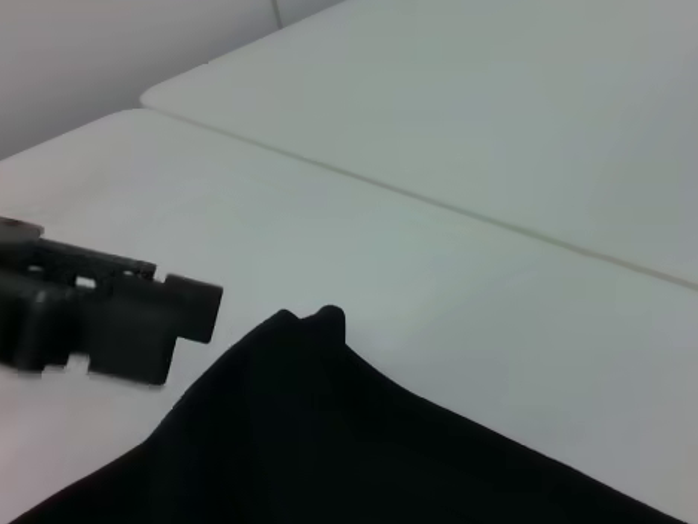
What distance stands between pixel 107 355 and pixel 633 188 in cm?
29.9

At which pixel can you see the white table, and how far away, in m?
(591, 98), 0.575 m

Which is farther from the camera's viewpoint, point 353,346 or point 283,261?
point 283,261

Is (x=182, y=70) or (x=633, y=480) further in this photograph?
(x=182, y=70)

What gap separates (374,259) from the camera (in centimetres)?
46.5

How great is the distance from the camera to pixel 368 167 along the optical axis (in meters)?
0.558

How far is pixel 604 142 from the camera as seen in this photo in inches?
20.54

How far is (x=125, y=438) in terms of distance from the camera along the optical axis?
1.264ft

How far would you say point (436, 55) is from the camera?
2.303 feet

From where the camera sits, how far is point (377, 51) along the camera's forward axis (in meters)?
0.736

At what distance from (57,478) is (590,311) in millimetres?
231

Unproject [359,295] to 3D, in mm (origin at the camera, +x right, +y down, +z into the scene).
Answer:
(5, 16, 440)

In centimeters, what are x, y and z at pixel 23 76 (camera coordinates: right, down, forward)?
(-26.2, -15.0, 74.8)

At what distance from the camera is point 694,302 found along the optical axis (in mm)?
382

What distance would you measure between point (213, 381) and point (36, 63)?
1.576 feet

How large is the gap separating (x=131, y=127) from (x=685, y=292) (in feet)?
1.498

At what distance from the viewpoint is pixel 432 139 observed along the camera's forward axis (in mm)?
573

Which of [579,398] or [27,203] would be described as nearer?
[579,398]

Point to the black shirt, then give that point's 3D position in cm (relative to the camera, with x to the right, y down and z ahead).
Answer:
(371,469), at (0.8, 7.6, 33.5)
